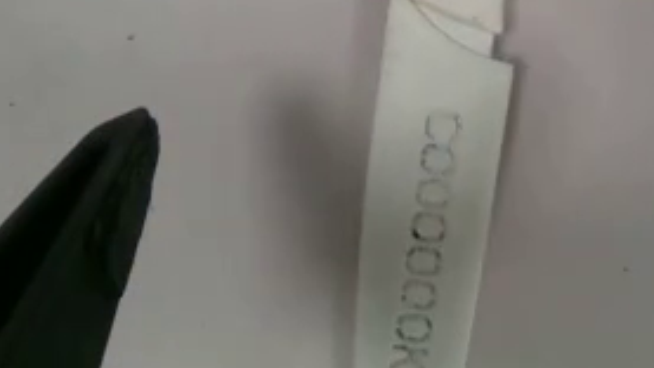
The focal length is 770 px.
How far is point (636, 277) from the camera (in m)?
0.159
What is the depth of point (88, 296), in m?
0.096
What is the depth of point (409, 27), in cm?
15.1
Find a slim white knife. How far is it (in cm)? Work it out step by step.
Location: (445, 79)
Edges: (373, 121), (502, 138)
Size in pixels = √((502 − 373)² + (138 − 121)²) = 130 px
True size ≈ 2.6 cm
Depth = focal length × true size / size in pixels = 770 × 2.6 / 130 = 15.4 cm
